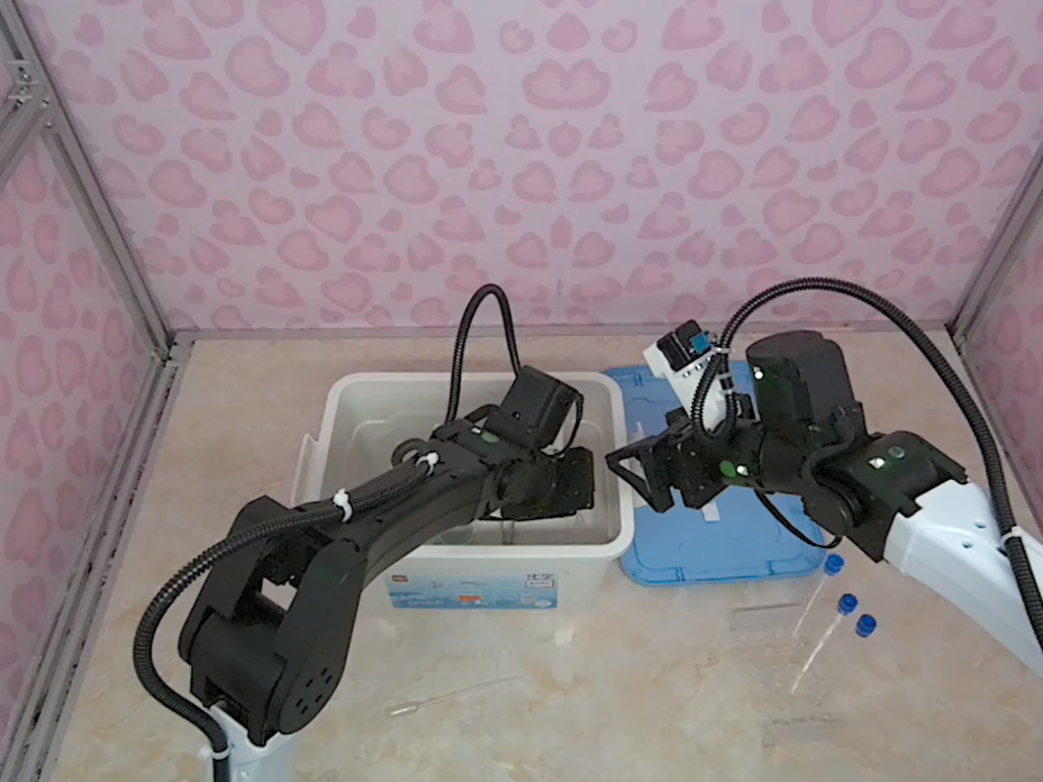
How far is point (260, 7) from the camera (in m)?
0.911
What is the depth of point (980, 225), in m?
1.135
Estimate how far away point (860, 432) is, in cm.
61.6
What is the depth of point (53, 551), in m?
1.017
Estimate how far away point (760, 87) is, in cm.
98.7
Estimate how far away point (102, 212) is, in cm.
107.3
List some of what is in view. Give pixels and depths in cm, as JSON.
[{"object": "clear plastic pipette", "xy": [401, 709], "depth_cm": 88.0}, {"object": "clear plastic bag", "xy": [785, 720], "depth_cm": 84.3}]
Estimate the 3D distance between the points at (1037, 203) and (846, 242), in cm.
22.8
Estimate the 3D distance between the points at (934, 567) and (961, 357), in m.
0.829
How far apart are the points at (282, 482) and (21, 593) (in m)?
0.308
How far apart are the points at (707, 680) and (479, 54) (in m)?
0.738
